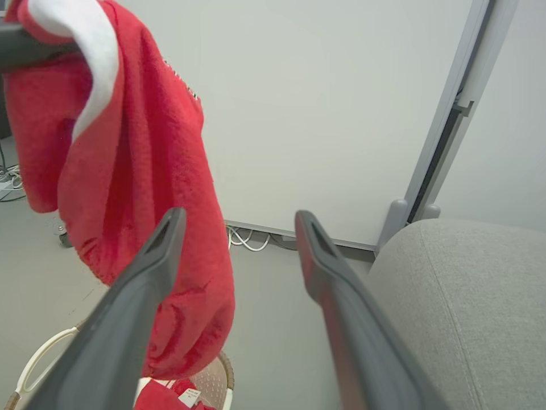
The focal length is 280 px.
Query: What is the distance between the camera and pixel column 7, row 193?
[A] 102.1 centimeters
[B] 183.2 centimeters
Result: A
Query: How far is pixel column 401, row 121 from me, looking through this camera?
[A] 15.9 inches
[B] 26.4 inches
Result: B
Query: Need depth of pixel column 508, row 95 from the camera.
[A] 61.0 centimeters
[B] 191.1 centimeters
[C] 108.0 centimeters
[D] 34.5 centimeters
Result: A
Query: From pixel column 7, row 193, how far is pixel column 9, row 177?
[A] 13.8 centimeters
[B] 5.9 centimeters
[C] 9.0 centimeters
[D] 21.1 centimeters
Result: A
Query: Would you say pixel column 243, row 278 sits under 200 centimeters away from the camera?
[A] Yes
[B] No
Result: A
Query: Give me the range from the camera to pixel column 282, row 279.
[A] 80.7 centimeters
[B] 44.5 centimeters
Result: A
